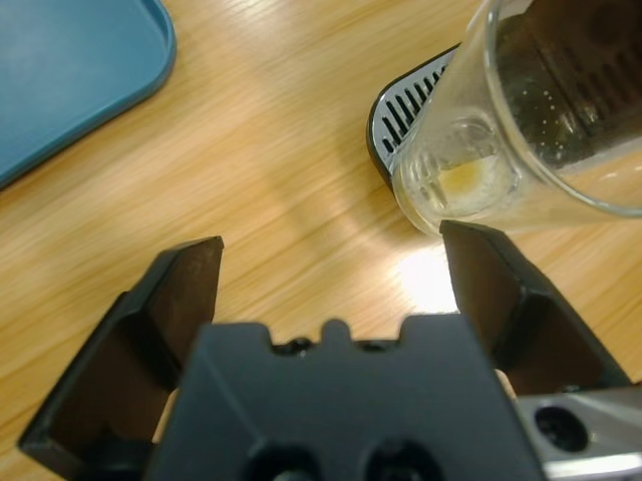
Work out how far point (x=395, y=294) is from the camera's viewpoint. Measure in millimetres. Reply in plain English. Point (x=395, y=294) sits 172 millimetres from the camera.
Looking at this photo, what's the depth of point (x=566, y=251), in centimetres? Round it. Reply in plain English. Relative to the camera, point (x=566, y=251) sits at a depth of 18 centimetres.
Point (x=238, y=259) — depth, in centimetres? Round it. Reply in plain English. Point (x=238, y=259) lies at roughly 16 centimetres from the camera.
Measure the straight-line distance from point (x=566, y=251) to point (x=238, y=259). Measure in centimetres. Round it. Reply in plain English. The Euclidean distance from point (x=566, y=251) to point (x=238, y=259) measures 20 centimetres.
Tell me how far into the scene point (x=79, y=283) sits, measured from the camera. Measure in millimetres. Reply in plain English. Measured from the camera, point (x=79, y=283) is 153 millimetres away.
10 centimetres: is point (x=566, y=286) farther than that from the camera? yes
